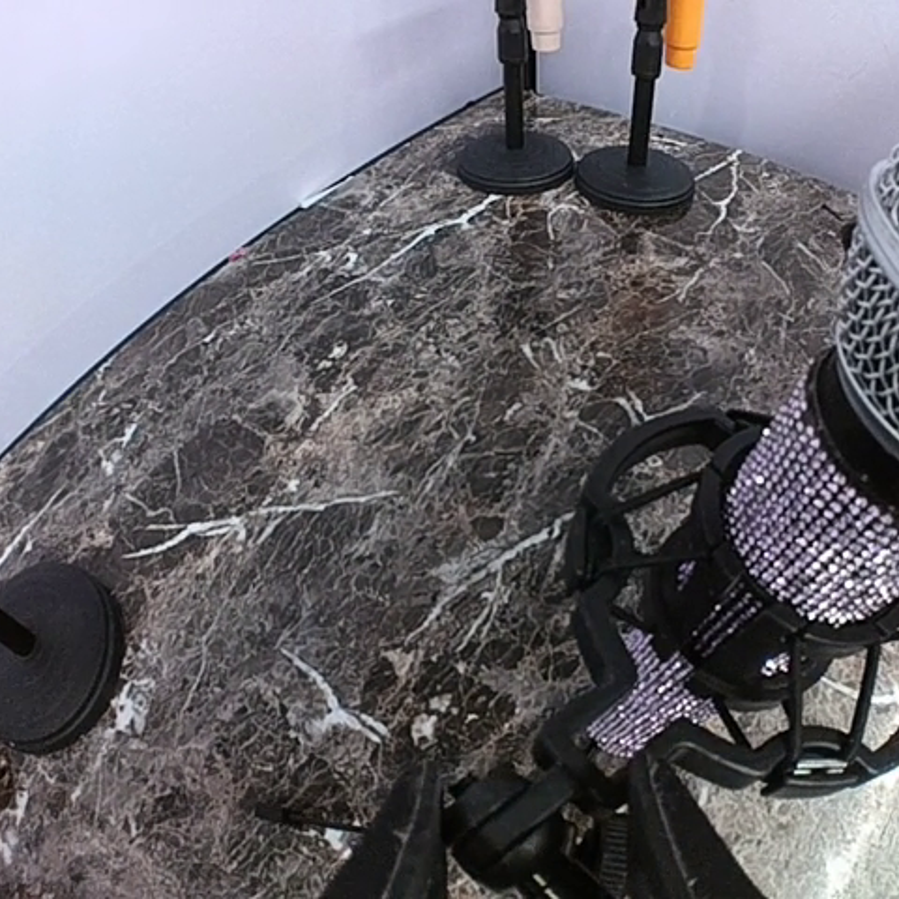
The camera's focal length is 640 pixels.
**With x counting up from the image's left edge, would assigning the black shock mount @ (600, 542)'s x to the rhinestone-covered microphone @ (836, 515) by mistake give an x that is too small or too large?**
too small

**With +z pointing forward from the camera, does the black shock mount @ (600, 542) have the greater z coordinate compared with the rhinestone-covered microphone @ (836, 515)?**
yes

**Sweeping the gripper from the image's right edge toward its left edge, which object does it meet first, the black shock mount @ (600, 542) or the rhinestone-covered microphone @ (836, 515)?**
the rhinestone-covered microphone

